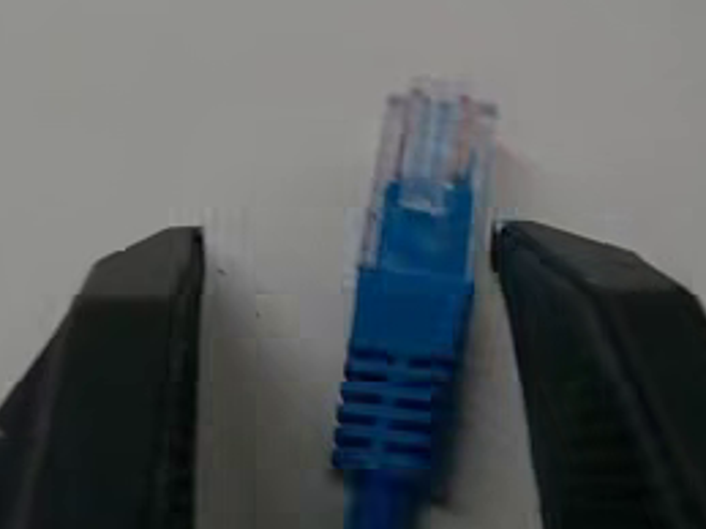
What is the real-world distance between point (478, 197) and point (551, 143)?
0.015 metres

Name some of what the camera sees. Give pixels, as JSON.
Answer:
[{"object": "blue cable", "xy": [412, 260]}]

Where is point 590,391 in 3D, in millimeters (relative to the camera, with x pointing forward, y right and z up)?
(76, 16, -8)

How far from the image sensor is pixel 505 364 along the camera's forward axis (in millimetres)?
105

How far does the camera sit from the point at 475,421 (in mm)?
103

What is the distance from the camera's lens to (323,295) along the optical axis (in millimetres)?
105

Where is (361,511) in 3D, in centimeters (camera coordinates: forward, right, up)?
(9.4, 0.0, -2.1)

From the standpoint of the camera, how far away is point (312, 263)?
10.7cm

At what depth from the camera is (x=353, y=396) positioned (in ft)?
0.316

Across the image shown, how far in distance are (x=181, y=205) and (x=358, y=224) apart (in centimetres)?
1.8

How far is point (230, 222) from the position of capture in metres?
0.108

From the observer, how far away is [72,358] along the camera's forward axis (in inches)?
2.79

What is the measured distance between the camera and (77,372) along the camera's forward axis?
7.0 centimetres
